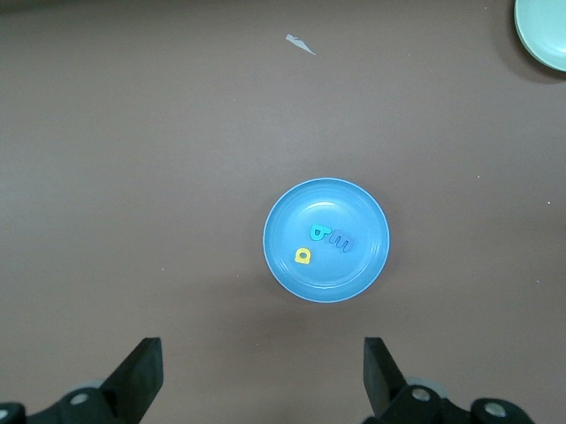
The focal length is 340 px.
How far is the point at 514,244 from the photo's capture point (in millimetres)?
551

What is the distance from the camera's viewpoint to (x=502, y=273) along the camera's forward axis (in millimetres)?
555

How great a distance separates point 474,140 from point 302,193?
288mm

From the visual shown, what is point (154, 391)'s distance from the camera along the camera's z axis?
140mm

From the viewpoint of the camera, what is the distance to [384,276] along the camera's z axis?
1.846 feet

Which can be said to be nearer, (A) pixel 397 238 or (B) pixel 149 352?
(B) pixel 149 352

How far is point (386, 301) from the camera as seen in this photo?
565 millimetres

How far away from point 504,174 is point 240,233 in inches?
17.18

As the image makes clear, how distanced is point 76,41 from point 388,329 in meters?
0.704

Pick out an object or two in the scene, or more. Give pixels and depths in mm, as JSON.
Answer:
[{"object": "pale green plate", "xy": [544, 30], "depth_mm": 530}]

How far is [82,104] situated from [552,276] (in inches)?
32.39

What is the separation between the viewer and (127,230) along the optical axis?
0.574 meters

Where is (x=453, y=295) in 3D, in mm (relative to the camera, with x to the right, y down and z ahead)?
(275, 131, 560)

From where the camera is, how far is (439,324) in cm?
56.4

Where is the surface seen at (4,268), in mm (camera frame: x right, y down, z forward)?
(-485, 92, 586)

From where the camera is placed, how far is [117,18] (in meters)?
0.557

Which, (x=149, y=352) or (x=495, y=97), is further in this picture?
(x=495, y=97)
